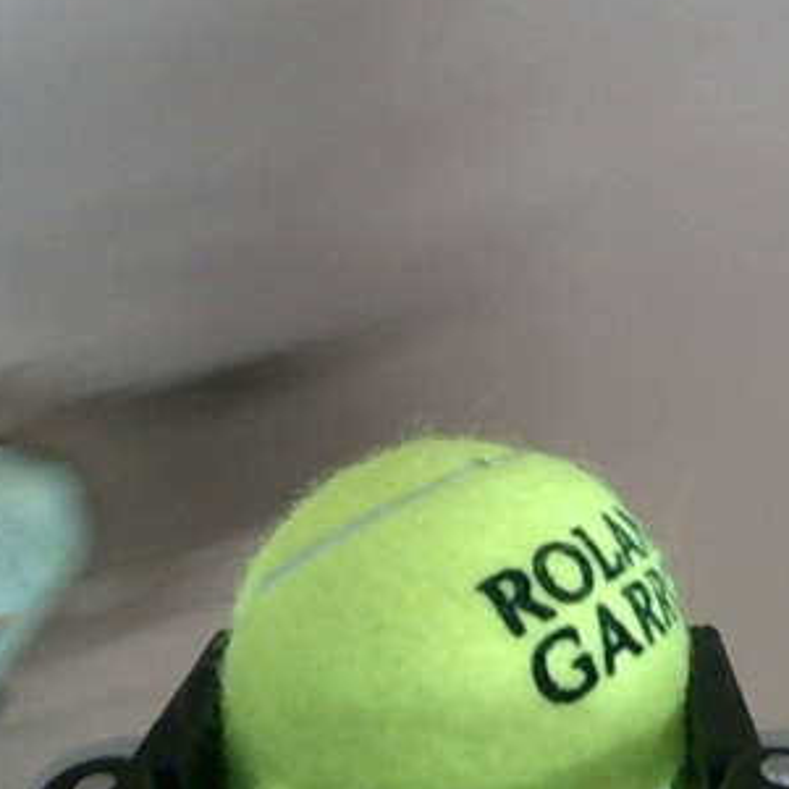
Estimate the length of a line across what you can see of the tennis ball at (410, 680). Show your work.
True size ~ 6.0 cm
Opposite edges: (221, 680), (685, 680)
Apparent size = 685 - 221 = 464 px
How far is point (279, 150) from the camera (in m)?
0.380
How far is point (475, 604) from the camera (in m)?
0.122
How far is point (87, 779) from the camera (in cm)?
11.2
